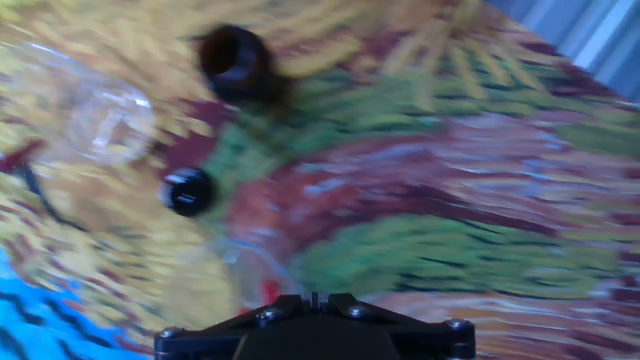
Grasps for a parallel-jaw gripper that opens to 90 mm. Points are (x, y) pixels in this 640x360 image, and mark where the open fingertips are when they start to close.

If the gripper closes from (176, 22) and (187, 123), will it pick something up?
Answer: No

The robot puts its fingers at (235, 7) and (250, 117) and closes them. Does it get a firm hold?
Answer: Yes

